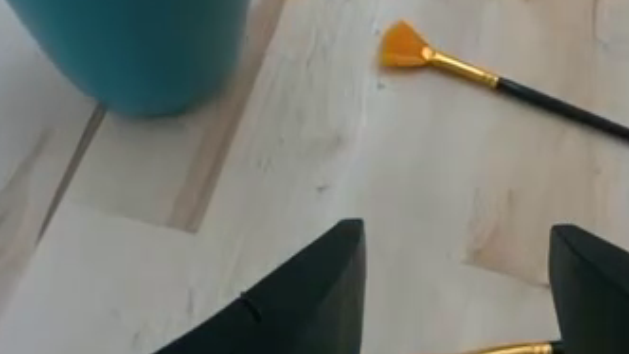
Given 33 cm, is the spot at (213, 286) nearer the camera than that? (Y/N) Y
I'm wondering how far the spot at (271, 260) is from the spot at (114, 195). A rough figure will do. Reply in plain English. The actual distance between the spot at (114, 195) and the spot at (271, 260) is close to 5 cm.
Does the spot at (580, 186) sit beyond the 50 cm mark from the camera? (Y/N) N
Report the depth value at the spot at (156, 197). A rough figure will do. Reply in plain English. The spot at (156, 197) lies at roughly 21 cm from the camera.
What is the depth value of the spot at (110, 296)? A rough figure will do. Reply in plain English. Along the camera's viewing axis, the spot at (110, 296) is 19 cm out.
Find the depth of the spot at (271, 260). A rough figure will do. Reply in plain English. From the viewpoint of this photo, the spot at (271, 260) is 20 cm away.
